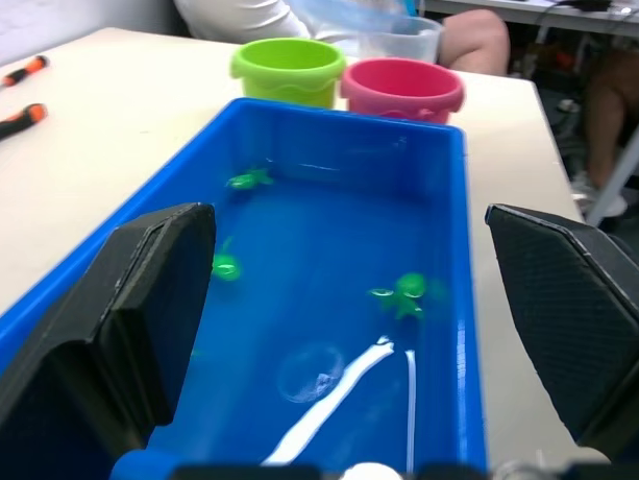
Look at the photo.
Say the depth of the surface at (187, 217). 78mm
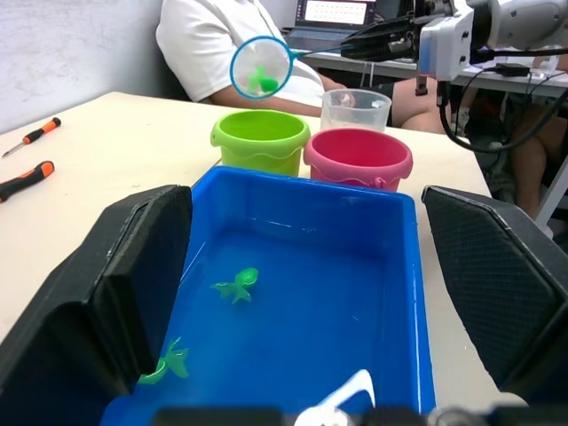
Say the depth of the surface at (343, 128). 397mm
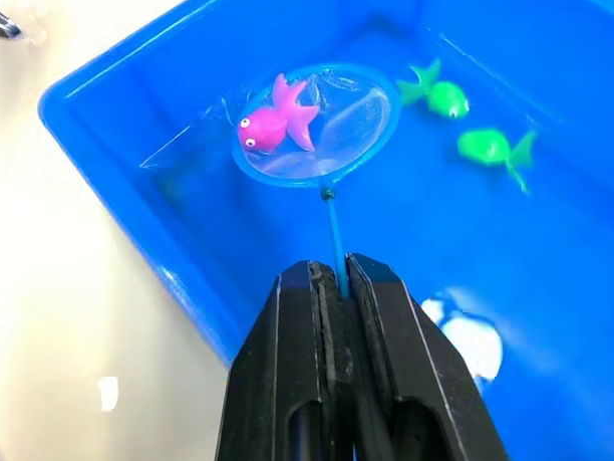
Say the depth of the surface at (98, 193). 139mm
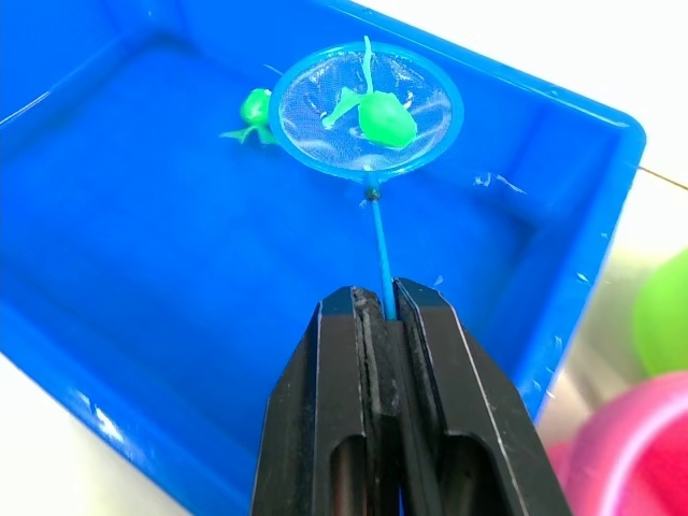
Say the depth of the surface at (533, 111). 188mm
